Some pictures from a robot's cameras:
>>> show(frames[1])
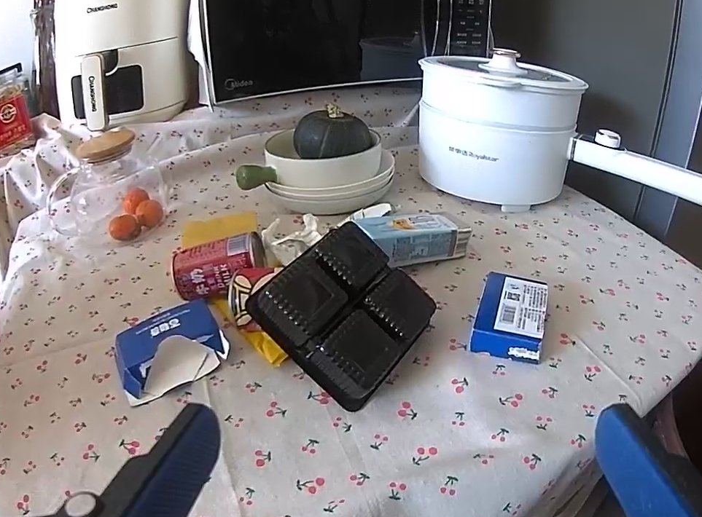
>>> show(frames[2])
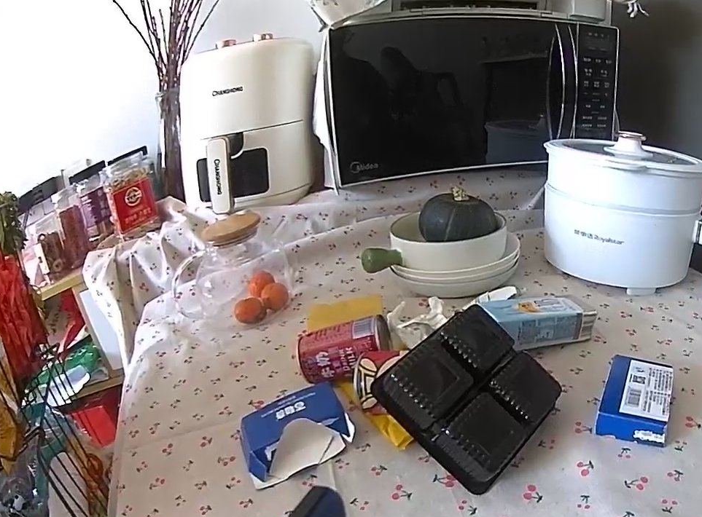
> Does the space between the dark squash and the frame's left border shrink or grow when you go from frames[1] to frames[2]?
grow
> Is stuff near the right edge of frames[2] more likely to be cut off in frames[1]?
no
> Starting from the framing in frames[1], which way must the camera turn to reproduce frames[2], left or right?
left
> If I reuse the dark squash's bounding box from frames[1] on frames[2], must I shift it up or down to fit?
down
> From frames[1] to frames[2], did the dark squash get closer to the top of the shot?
no
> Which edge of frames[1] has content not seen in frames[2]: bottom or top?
bottom
